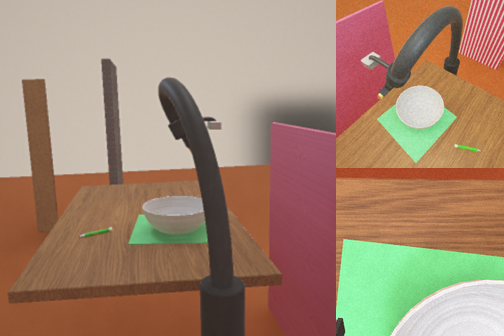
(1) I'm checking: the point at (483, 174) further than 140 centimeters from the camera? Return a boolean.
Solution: False
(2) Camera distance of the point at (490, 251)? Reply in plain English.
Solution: 29.2 centimeters from the camera.
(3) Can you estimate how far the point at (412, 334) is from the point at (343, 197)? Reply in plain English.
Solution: Around 16.8 centimeters, point to point.
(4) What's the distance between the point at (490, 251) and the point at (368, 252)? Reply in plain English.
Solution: It's about 13.9 centimeters.
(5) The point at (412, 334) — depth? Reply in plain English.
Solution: Depth: 26.5 centimeters.
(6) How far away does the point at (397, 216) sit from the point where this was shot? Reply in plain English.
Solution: 28.5 centimeters or so.
